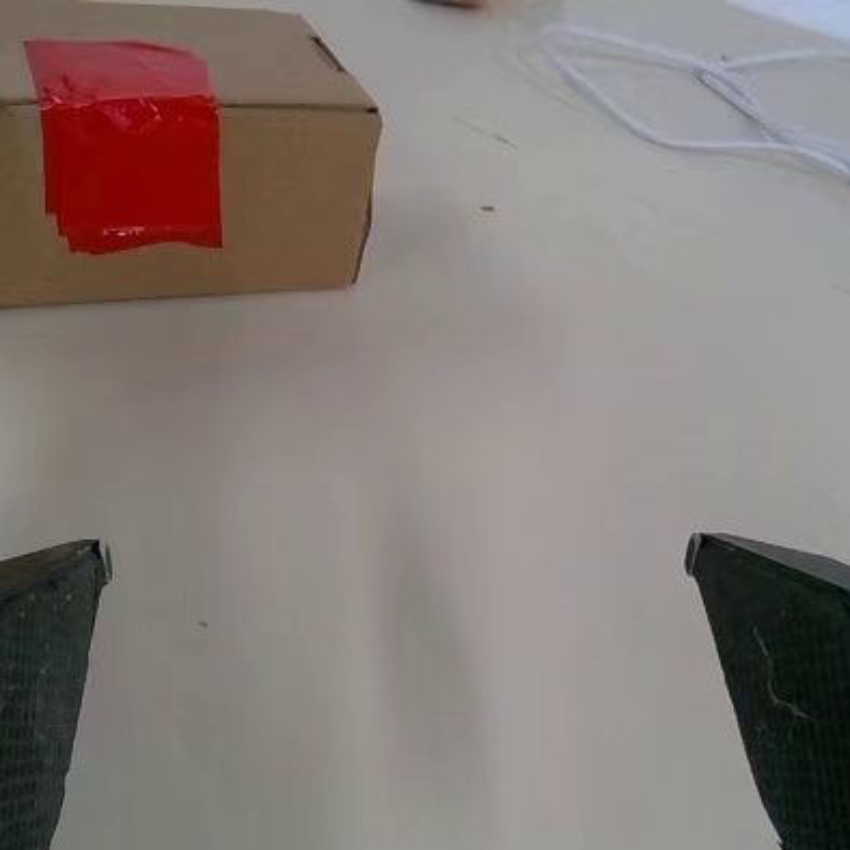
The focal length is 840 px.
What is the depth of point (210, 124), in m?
0.22
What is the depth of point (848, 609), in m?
0.07
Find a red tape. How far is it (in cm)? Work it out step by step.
Position in the image: (128, 108)
Opposite edges: (43, 148), (218, 139)
Size in pixels = √((218 - 43)² + (148 - 139)²) = 175 px
True size ≈ 4.5 cm
Depth = focal length · true size / size in pixels = 840 · 4.5 / 175 = 21.6 cm
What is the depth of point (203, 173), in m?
0.23
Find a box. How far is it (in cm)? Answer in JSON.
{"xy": [186, 152], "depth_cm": 22.5}
